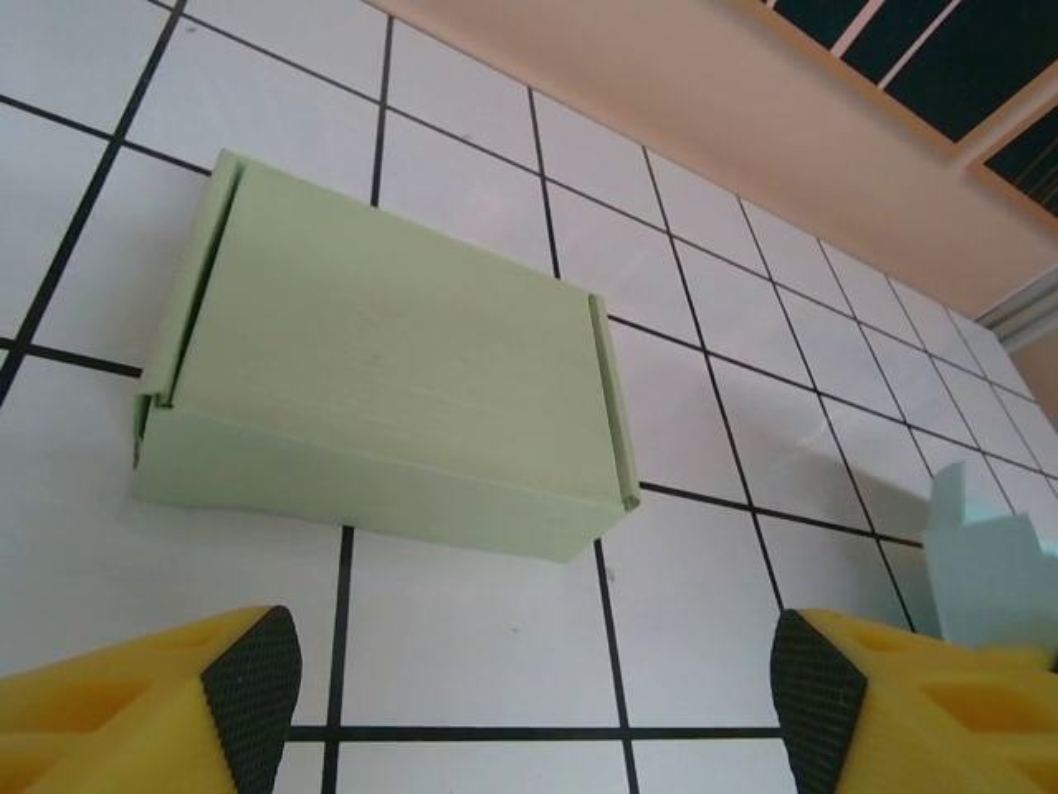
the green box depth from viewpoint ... 19.2 centimetres
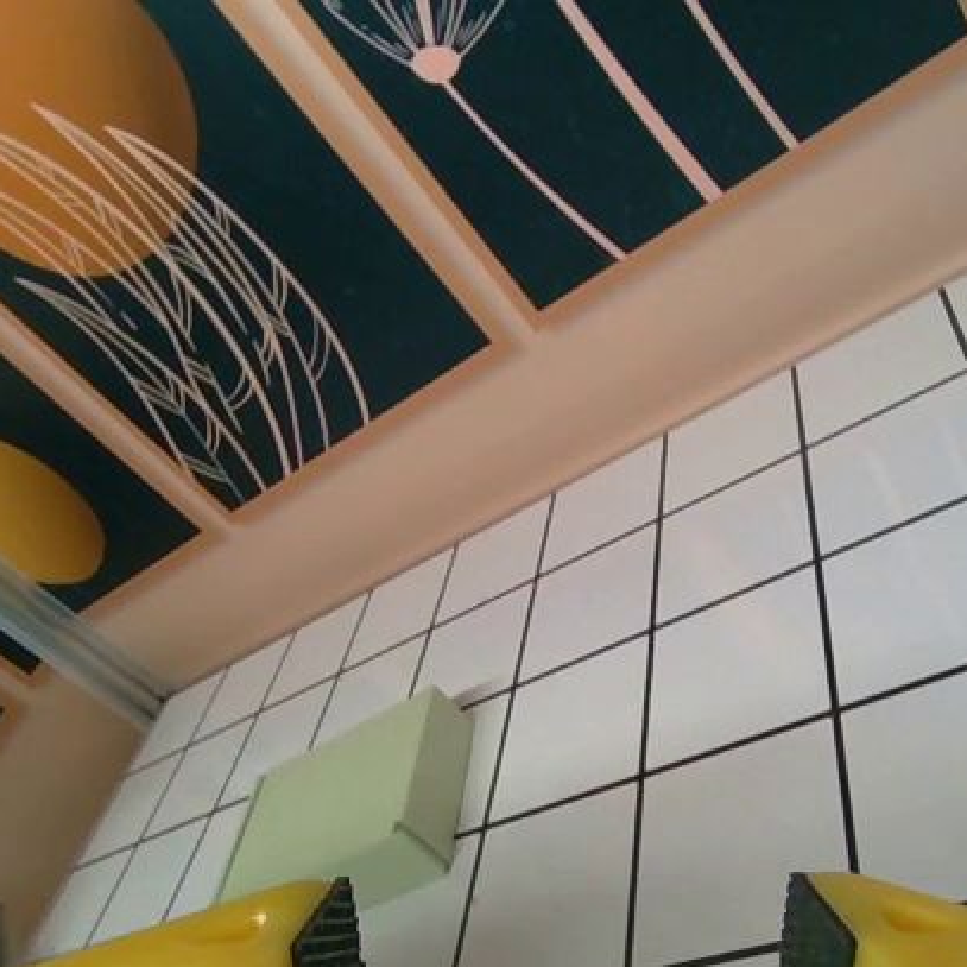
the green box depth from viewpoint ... 52.5 centimetres
